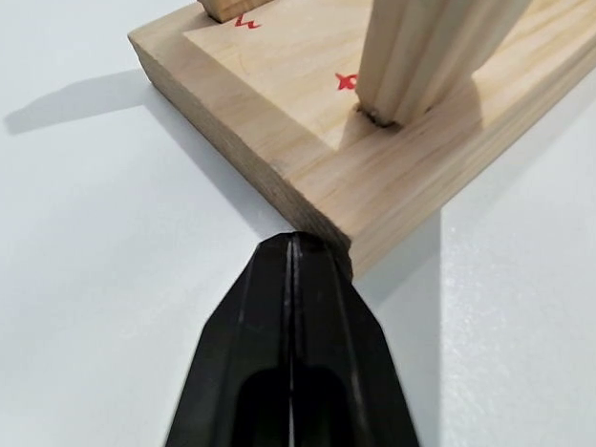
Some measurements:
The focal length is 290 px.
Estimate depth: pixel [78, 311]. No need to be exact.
Looking through the camera, pixel [78, 311] is about 9 centimeters away.
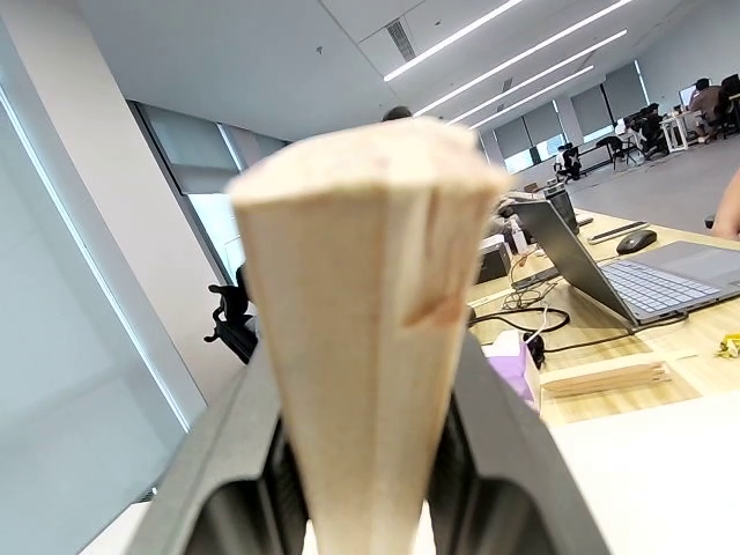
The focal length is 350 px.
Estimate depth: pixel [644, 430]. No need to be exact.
Looking through the camera, pixel [644, 430] is about 35 centimeters away.
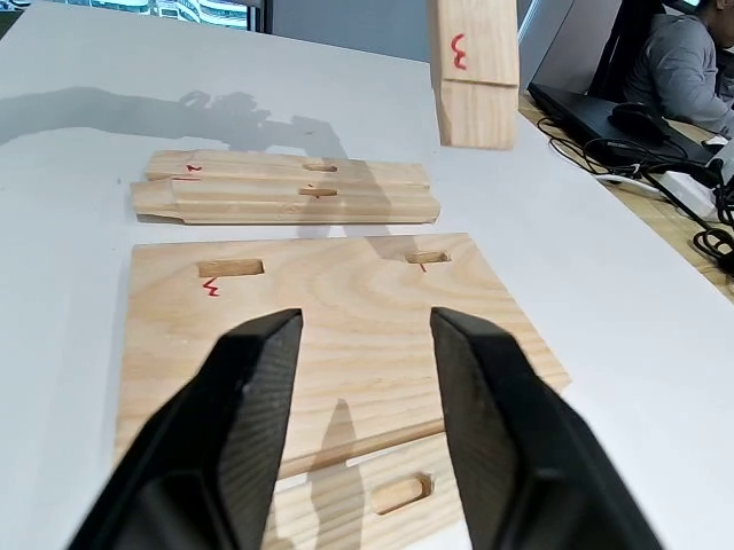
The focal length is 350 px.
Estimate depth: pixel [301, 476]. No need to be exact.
Looking through the camera, pixel [301, 476] is about 15 centimeters away.
